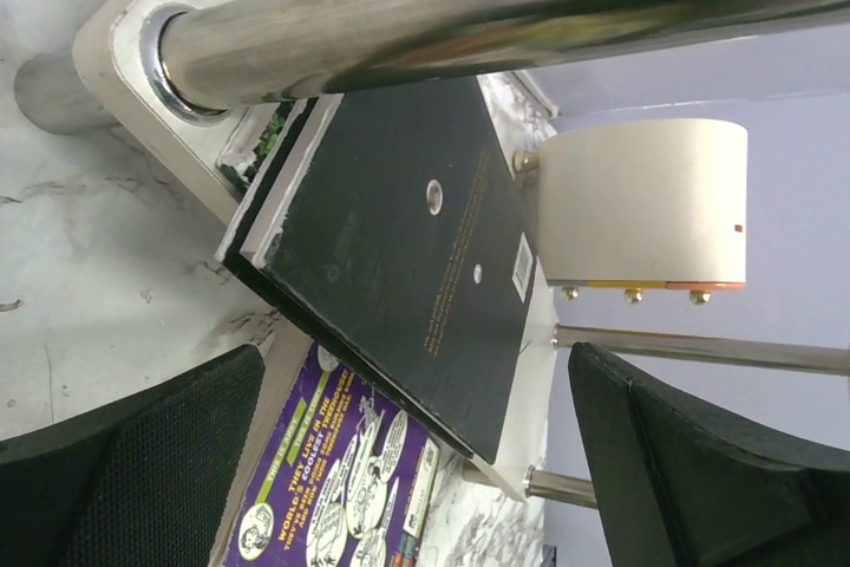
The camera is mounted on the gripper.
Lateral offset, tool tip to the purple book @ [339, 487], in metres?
left by 0.048 metres
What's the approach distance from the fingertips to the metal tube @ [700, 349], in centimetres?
~19.3 centimetres
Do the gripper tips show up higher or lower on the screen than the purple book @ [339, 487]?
higher
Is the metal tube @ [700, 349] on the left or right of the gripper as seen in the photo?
right
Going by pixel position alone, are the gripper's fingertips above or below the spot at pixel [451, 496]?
above
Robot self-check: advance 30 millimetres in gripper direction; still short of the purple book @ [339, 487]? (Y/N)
N
